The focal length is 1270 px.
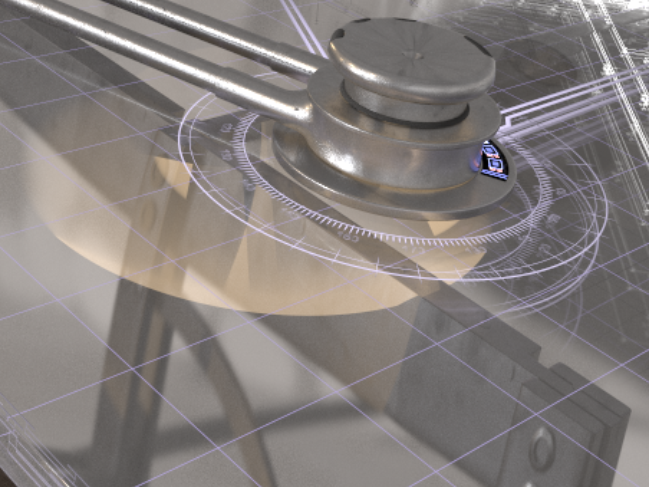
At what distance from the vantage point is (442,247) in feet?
2.14

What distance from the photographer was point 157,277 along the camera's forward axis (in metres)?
0.59

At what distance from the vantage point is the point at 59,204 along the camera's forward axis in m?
0.63

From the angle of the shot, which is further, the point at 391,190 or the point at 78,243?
the point at 391,190

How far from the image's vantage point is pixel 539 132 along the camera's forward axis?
79cm

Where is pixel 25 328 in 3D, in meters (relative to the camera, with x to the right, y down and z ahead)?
(-0.13, 0.04, 0.54)

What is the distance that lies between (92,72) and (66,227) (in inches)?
7.2

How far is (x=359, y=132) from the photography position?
0.67m

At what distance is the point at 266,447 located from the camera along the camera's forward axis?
0.50 meters

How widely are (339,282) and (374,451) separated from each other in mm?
118

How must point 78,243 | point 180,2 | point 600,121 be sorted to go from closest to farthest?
point 78,243 → point 600,121 → point 180,2

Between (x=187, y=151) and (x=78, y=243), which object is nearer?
(x=78, y=243)

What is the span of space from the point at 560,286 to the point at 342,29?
7.7 inches

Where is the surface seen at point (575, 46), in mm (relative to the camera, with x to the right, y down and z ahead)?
(185, -145, 935)

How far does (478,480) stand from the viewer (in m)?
0.51

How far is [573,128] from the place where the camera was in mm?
807

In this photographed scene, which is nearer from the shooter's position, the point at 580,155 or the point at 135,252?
the point at 135,252

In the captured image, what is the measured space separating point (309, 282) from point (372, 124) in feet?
0.37

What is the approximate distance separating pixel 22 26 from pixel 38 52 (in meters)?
0.04

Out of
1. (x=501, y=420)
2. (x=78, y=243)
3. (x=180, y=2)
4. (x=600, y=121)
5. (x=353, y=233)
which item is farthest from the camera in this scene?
(x=180, y=2)

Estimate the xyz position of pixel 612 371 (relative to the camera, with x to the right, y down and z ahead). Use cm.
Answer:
(13, 6, 58)

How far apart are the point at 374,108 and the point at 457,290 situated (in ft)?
0.39

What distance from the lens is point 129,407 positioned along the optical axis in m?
0.51
